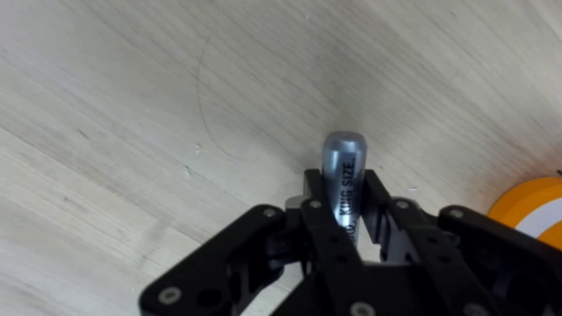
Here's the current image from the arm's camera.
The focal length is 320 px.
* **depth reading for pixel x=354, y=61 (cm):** 16.7
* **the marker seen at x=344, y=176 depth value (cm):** 15.4
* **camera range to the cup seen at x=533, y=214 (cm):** 17.4
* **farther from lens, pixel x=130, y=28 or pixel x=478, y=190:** pixel x=478, y=190
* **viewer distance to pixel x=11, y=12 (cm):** 15.8
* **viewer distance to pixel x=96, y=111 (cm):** 17.7
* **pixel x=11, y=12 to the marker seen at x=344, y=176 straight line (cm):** 18.1
